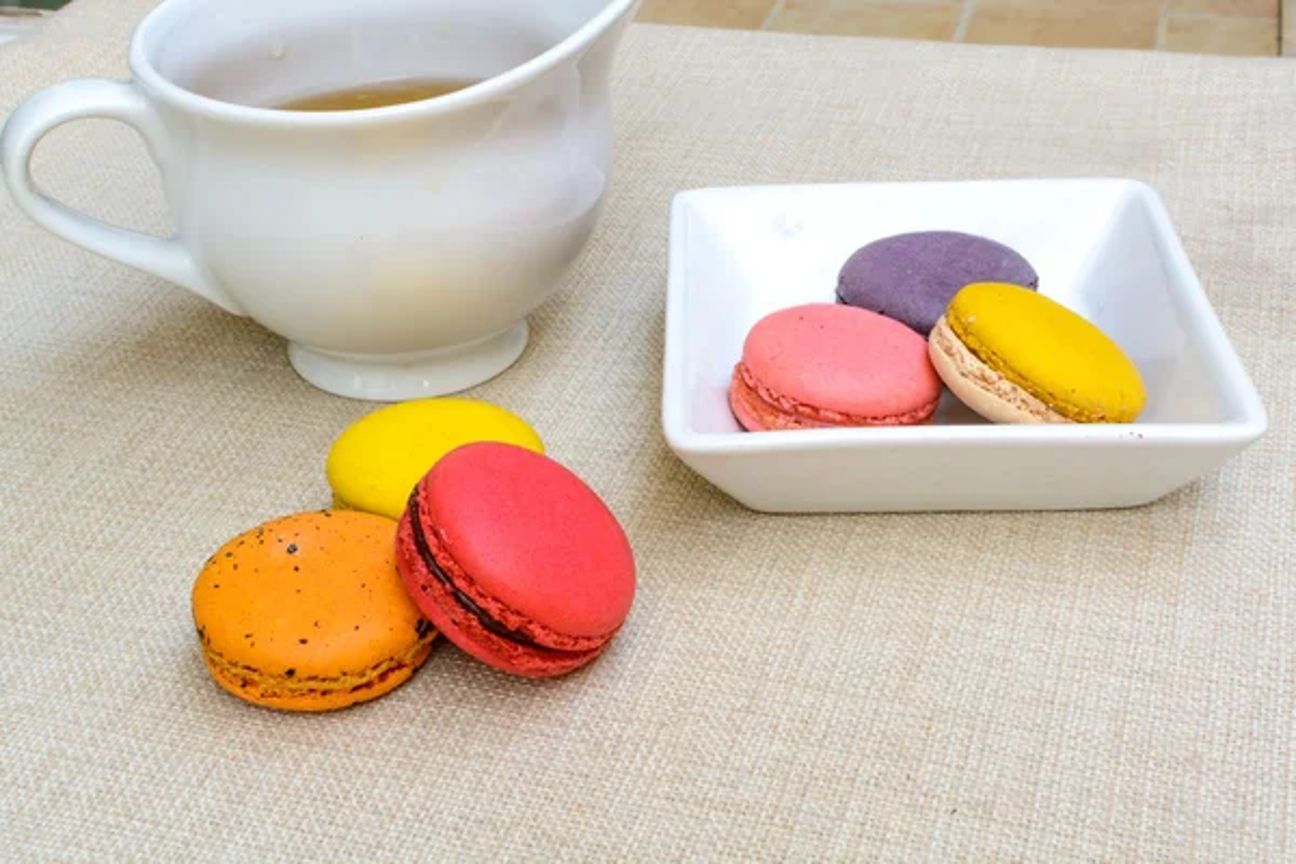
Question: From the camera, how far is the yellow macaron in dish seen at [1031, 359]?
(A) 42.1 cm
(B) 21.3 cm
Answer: A

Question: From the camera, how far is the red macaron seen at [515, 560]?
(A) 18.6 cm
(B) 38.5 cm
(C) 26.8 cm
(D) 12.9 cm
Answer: B

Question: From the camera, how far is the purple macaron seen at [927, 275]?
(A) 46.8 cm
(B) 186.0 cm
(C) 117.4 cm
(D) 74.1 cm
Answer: A

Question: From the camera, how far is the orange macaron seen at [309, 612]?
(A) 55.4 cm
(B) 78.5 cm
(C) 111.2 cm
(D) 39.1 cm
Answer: D

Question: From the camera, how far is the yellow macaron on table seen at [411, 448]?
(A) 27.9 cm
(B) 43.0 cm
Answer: B

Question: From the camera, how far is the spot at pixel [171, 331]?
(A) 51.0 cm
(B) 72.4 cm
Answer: A

